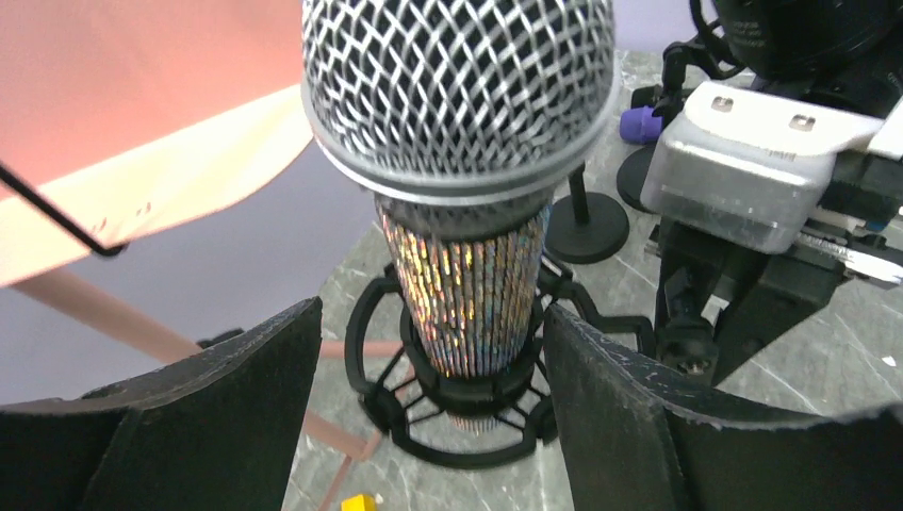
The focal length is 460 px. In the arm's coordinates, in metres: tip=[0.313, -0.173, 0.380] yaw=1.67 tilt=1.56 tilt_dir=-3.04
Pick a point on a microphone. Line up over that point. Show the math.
Microphone: pixel (459, 91)
Where the gripper would land: below the picture
Error right in the picture ≈ 0.037 m
Error up in the picture ≈ -0.017 m, after correcting for the viewing angle (in raw pixels, the point is above the landing spot)
Picture right, in the arm's axes = (cos(yaw), sin(yaw)) = (cos(1.67), sin(1.67)) = (-0.099, 0.995)
Picture up, in the arm's axes = (-sin(yaw), cos(yaw)) = (-0.995, -0.099)
Move = error right × picture right + error up × picture up = 0.037 × (-0.099, 0.995) + (-0.017) × (-0.995, -0.099) = (0.013, 0.038) m
Target = tip + move = (0.313, -0.173) + (0.013, 0.038) = (0.326, -0.135) m
Length of the move = √(0.013² + 0.038²) = 0.040 m
Lined up before moving (within 0.02 m)? 0.040 ≥ 0.02, so no
